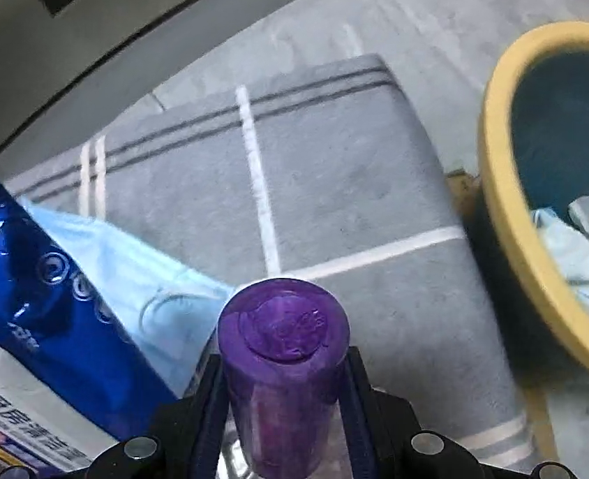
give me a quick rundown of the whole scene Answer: The gripper has a purple cylindrical object between its black fingers, above a grey cloth with white and dark stripes. A blue and white package and a light blue face mask are on the left. On the right is a round dark container with a light rim and some pale crumpled material inside.
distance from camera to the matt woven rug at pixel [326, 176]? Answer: 25.7 cm.
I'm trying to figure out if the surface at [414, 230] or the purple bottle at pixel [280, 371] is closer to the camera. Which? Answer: The purple bottle at pixel [280, 371].
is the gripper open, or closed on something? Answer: Closed on an object
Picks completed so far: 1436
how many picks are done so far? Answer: 1436 picks have been completed so far.
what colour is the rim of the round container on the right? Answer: Yellow
